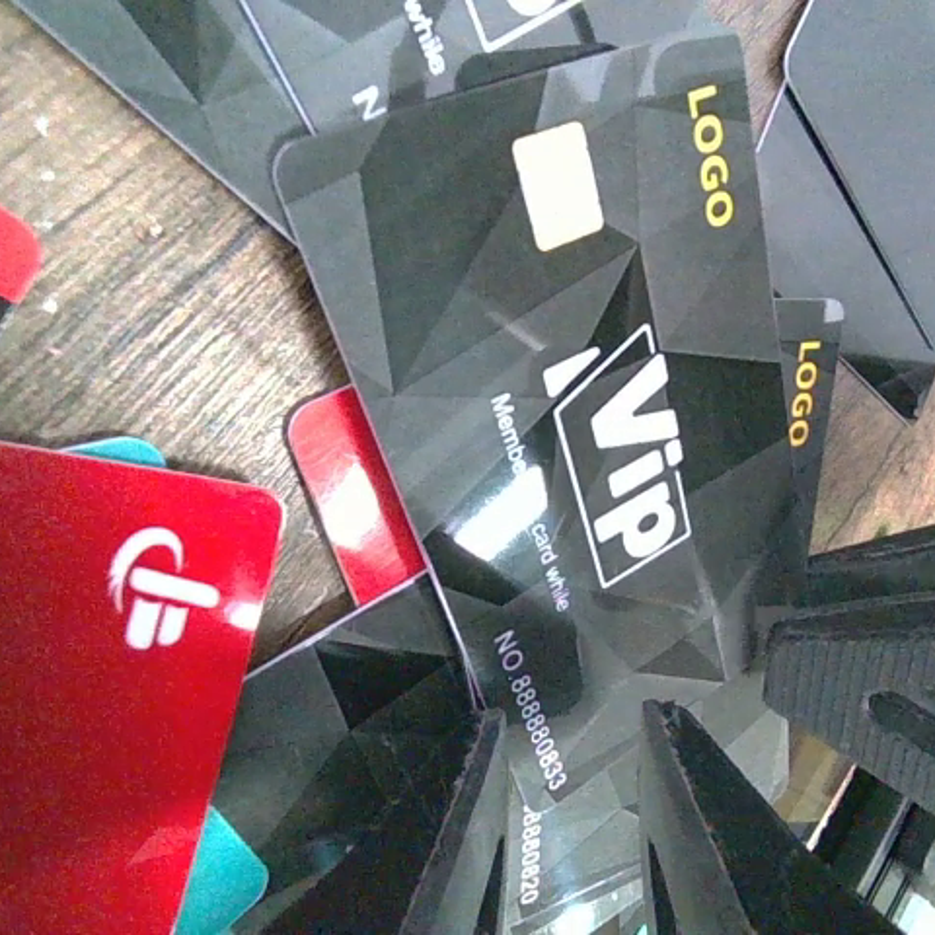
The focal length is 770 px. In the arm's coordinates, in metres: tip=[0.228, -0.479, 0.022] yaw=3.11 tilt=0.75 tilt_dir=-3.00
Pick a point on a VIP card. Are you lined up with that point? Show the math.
VIP card: at (583, 390)
Going straight down, the gripper lands at: (547, 732)
Gap right in the image ≈ 0.005 m
Gap up in the image ≈ 0.045 m
Image right, in the arm's axes = (cos(yaw), sin(yaw)) = (cos(3.11), sin(3.11)) = (-1.000, 0.032)
Image up, in the arm's axes = (-sin(yaw), cos(yaw)) = (-0.032, -1.000)
Move = gap right * image right + gap up * image up = 0.005 * (-1.000, 0.032) + 0.045 * (-0.032, -1.000) = (-0.006, -0.045) m
Goal = tip + move = (0.228, -0.479) + (-0.006, -0.045) = (0.222, -0.524) m
Distance to move = sqrt((-0.006)^2 + (-0.045)^2) = 0.045 m
Lined up (within 0.02 m)? 0.045 >= 0.02, so no
